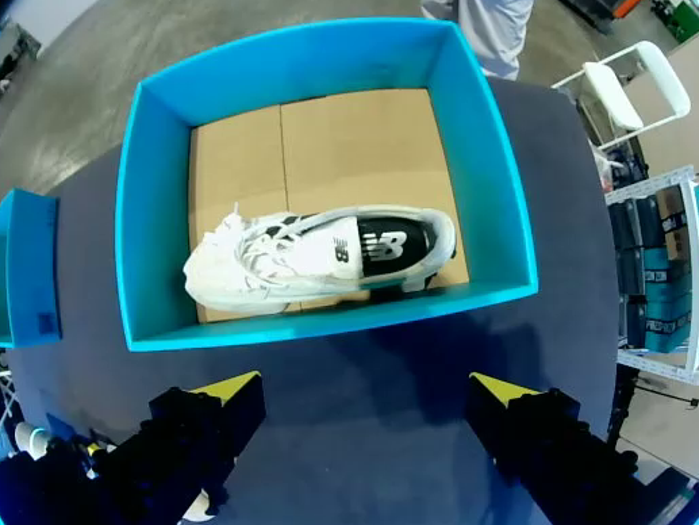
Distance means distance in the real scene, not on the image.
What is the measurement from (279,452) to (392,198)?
378 millimetres

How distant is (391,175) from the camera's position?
34.5 cm

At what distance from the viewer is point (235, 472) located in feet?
1.066

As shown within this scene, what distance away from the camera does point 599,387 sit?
0.322 metres

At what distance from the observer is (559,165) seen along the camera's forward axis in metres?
0.349

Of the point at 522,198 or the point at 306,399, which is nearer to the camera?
the point at 522,198

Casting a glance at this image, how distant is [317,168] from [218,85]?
0.174 m

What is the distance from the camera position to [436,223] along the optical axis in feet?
0.736

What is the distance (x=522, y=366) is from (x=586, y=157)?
0.381 m

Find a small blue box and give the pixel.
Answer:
(15, 267)

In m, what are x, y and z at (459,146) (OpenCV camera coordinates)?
(0.127, -0.138, 0.298)

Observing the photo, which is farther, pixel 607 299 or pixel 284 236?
pixel 607 299

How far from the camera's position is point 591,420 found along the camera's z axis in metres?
0.318

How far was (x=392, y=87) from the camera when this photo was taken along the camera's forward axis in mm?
346

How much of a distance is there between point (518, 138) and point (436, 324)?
12.16 inches

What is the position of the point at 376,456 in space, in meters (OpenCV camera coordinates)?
(0.034, 0.266, 0.325)

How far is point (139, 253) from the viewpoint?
23.6 centimetres

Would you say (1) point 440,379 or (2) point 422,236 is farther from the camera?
(1) point 440,379
